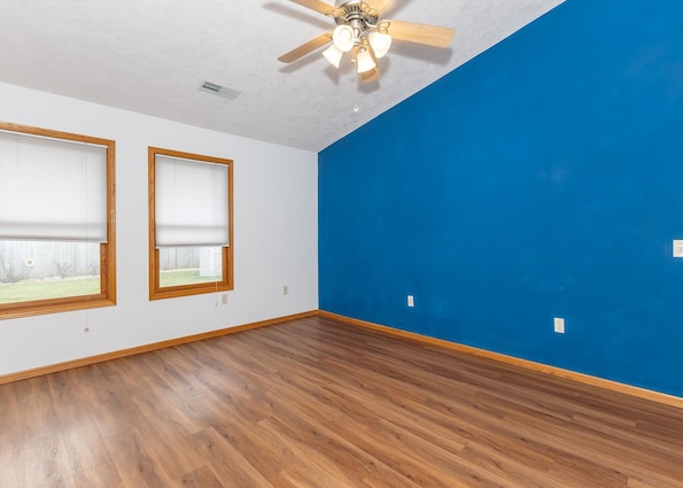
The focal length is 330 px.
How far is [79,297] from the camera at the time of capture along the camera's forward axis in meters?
3.25

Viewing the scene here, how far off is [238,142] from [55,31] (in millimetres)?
2131

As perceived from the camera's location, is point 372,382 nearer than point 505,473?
No

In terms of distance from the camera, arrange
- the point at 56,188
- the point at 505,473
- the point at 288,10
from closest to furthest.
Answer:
1. the point at 505,473
2. the point at 288,10
3. the point at 56,188

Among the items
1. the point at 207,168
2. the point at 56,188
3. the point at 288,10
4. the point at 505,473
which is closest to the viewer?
the point at 505,473

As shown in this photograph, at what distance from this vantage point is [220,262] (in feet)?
14.3

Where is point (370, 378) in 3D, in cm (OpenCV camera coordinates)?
(25, 120, 295)

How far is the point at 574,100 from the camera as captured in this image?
298 cm

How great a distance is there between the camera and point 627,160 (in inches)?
108

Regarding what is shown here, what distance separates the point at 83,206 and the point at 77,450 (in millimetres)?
2329

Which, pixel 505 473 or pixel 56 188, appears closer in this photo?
pixel 505 473

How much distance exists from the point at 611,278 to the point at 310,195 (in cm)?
386

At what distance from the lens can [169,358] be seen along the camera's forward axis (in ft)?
11.1

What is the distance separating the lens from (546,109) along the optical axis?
3126 millimetres

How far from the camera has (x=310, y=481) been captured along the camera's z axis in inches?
66.8

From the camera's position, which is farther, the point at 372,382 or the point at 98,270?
the point at 98,270

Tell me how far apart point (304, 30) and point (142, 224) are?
2587 millimetres

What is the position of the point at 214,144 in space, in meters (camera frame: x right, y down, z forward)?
(-1.63, -1.27, 4.16)

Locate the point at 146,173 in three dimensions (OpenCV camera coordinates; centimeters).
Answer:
(-217, -78, 360)

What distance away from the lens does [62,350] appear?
307 cm

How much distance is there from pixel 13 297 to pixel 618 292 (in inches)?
209

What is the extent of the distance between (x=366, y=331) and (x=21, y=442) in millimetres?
3396

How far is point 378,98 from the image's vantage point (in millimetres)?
4044
